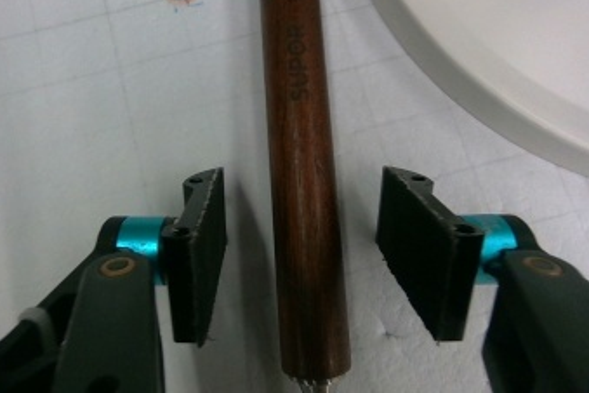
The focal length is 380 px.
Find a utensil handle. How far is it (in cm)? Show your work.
Location: (304, 192)
Opposite edges: (272, 185), (334, 181)
Size in pixels = √((334 − 272)² + (185 − 181)²) = 62 px
Actual size ≈ 1.6 cm
Distance = focal length × actual size ÷ size in pixels = 380 × 1.6 ÷ 62 = 9.8 cm
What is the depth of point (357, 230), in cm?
11.0
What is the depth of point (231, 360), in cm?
10.4
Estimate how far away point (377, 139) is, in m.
0.114
